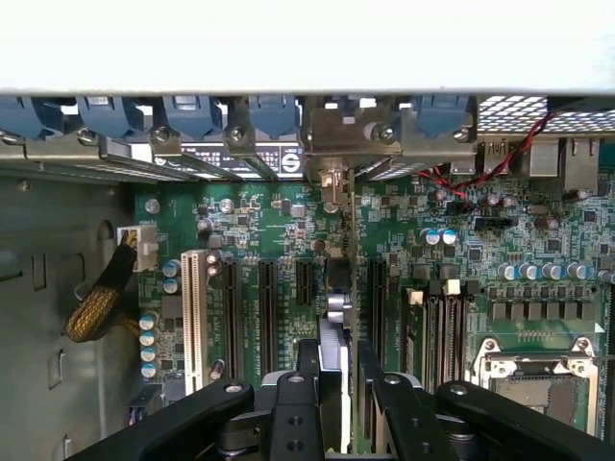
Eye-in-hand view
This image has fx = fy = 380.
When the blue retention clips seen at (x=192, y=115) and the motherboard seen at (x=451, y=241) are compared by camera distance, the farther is the motherboard.
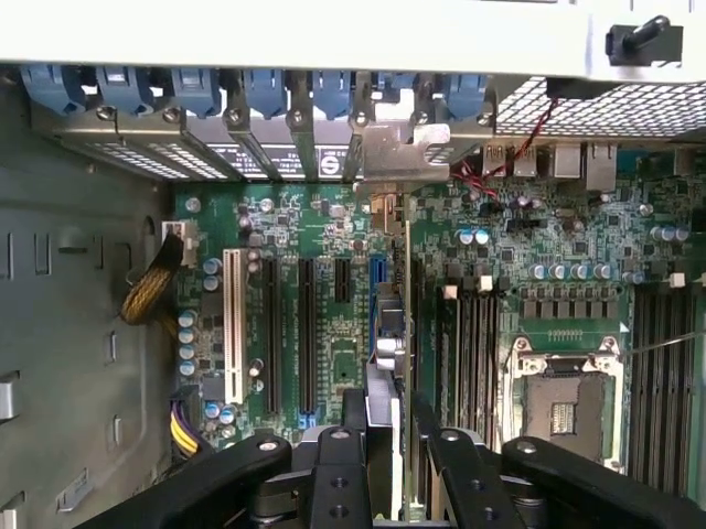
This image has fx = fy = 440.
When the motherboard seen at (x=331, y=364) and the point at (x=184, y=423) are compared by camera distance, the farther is the motherboard seen at (x=331, y=364).
